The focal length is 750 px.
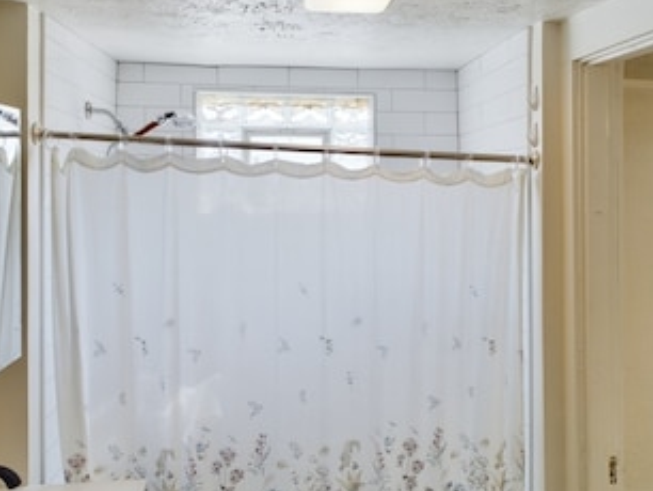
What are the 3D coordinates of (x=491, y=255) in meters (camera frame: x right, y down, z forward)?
(0.53, 0.03, 2.37)

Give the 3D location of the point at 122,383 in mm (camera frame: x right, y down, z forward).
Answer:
(-586, 401, 2167)

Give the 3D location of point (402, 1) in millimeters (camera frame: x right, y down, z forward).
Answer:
(216, -673, 2184)

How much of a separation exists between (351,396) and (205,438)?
1.48 feet

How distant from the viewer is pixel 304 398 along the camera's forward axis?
7.32 ft

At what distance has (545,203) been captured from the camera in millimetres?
2335

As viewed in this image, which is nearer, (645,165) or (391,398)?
(391,398)

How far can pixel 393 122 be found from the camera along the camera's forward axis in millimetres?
3346

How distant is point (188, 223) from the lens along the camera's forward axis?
87.3 inches

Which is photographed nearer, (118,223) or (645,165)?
(118,223)

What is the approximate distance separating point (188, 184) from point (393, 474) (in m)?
1.07

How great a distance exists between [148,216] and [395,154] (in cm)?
74

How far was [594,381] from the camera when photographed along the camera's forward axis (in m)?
2.24

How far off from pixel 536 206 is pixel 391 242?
0.48 metres

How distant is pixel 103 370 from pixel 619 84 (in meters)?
1.78

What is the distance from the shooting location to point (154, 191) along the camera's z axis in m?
2.22

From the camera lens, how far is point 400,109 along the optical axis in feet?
11.0

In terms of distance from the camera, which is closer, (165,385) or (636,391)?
(165,385)

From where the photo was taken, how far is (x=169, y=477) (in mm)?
2158

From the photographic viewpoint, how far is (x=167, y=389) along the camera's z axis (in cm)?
218

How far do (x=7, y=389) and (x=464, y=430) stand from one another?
136 centimetres
